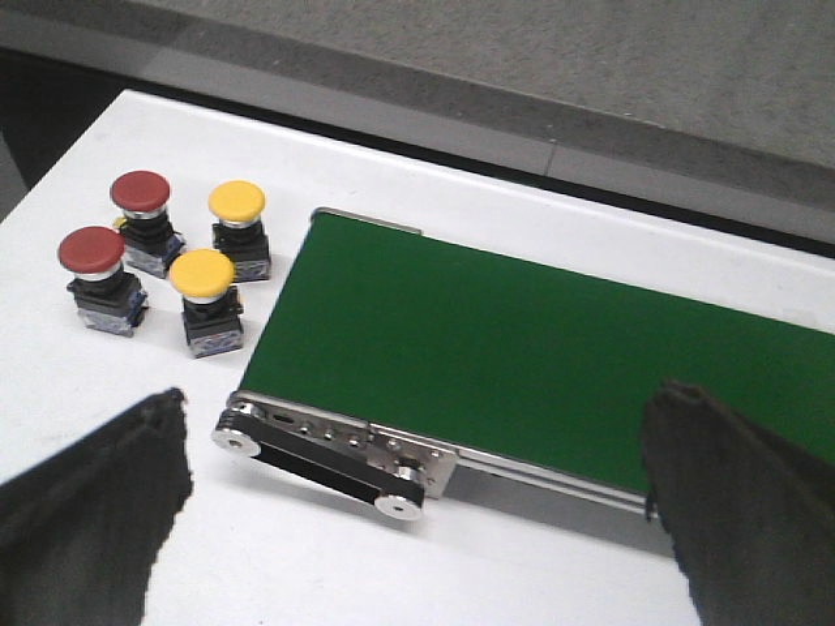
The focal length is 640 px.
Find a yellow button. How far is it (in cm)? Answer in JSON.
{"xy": [236, 201], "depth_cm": 43.9}
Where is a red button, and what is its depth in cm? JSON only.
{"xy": [140, 192], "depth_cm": 43.2}
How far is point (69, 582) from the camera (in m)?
0.070
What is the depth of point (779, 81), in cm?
59.2
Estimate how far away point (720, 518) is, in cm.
8.3
